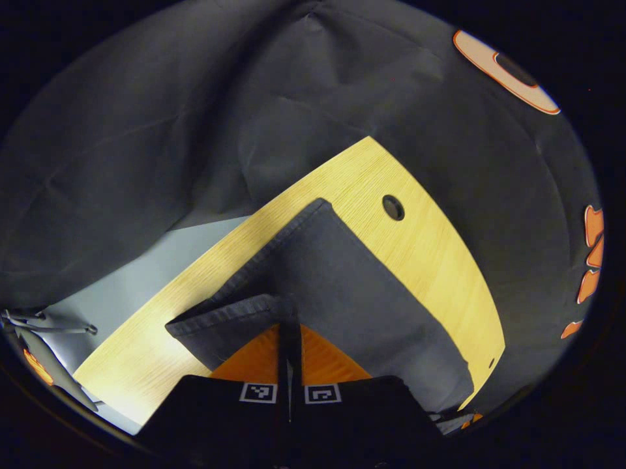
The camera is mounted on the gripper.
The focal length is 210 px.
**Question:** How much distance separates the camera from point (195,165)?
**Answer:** 55.4 cm

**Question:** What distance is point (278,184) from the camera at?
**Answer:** 73.0 cm

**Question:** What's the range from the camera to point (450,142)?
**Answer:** 31.5 cm

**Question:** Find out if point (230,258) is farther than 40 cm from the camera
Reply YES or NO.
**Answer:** NO

